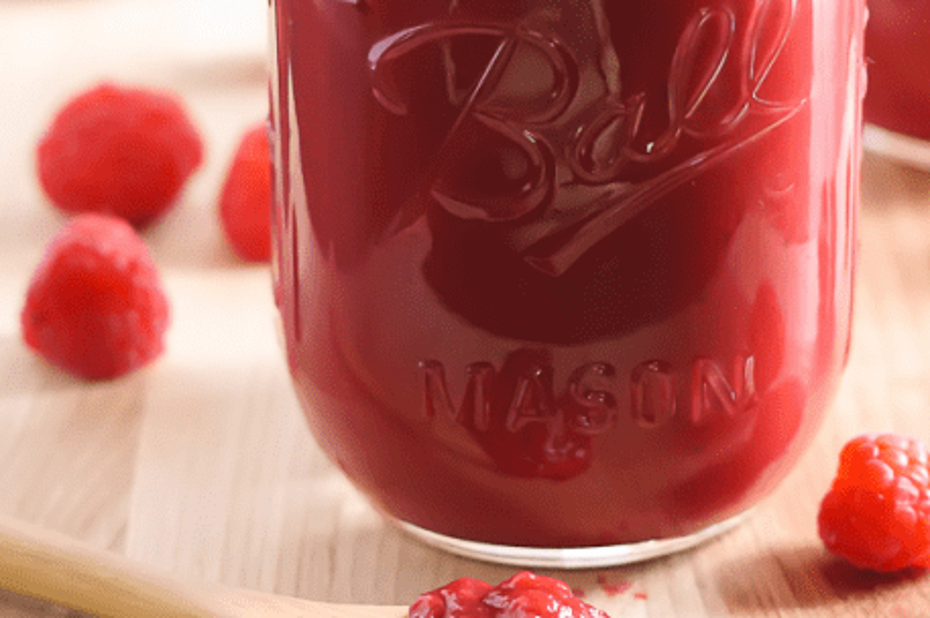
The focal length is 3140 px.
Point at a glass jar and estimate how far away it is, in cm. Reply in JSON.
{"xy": [562, 21], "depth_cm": 39.2}
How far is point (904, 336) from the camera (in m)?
0.489
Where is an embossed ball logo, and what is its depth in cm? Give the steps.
Pixel: (585, 120)
Opposite edges: (385, 108), (800, 92)
Apparent size = sqrt((800 - 385)^2 + (108 - 92)^2) = 415 px
True size ≈ 5.3 cm
Depth = focal length * true size / apparent size = 3140 * 5.3 / 415 = 40.1 cm
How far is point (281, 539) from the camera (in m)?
0.439
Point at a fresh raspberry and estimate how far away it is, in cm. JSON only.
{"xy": [896, 505], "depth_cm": 42.4}
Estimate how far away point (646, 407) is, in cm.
41.3
